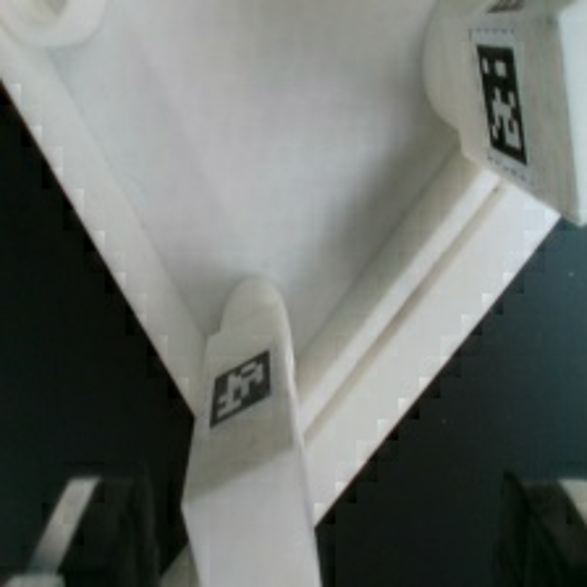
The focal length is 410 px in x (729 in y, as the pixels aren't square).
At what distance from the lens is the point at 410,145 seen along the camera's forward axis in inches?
7.27

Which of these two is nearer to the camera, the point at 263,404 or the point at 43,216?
the point at 263,404

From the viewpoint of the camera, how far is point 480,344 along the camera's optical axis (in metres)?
0.209

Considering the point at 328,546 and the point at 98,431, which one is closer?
the point at 98,431

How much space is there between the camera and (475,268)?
17.1 centimetres

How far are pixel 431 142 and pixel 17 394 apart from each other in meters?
0.200

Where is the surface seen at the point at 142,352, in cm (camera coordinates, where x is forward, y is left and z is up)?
(19.3, 7.2, -1.7)

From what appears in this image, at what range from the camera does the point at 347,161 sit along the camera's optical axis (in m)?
0.184

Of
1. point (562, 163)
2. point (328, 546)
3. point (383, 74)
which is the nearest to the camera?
point (562, 163)

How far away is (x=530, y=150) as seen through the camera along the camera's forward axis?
12.1cm

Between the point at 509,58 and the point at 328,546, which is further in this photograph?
the point at 328,546

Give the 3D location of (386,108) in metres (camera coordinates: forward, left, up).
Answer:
(0.181, -0.039, 0.044)

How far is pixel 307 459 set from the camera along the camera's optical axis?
17.8 cm

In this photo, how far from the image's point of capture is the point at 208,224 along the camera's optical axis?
0.601 feet

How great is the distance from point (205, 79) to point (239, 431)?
9.2 centimetres

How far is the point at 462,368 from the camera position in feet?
0.689

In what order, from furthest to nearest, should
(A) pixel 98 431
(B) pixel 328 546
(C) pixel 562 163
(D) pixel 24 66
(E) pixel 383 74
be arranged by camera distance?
1. (B) pixel 328 546
2. (A) pixel 98 431
3. (E) pixel 383 74
4. (D) pixel 24 66
5. (C) pixel 562 163

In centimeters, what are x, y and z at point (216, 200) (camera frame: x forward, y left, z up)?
(18.1, 3.6, 2.2)

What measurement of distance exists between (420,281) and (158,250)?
0.370 ft

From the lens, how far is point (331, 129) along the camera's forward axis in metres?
0.181

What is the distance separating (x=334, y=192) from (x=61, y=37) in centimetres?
11.0

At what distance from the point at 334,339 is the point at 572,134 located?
0.100 m

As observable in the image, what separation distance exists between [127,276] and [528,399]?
0.198 meters
